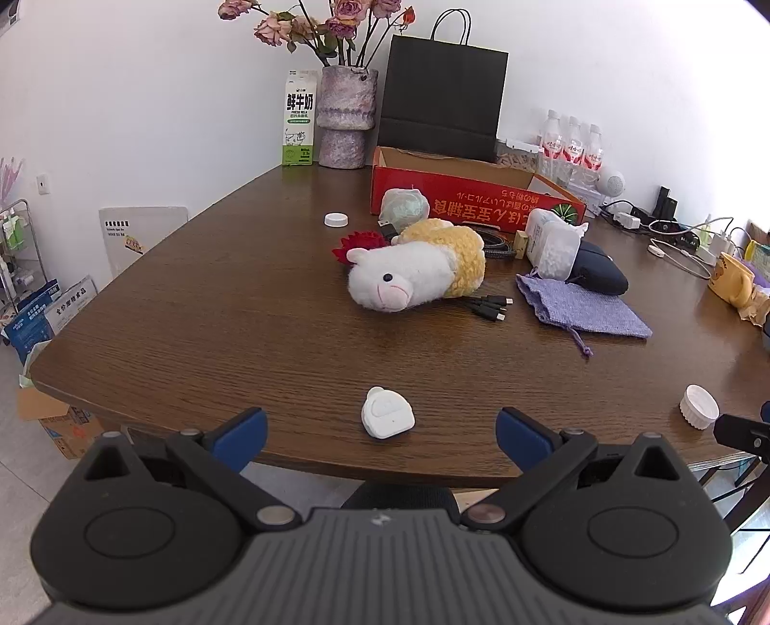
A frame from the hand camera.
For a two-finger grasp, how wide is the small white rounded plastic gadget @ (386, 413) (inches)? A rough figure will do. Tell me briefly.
Looks like 1 inch.
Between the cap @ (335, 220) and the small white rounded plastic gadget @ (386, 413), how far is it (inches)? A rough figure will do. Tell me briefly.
About 12 inches apart.
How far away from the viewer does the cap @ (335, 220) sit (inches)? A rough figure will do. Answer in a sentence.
The camera is 17 inches from the cap @ (335, 220).
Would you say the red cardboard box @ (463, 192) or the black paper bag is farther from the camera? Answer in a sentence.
The black paper bag is the more distant one.
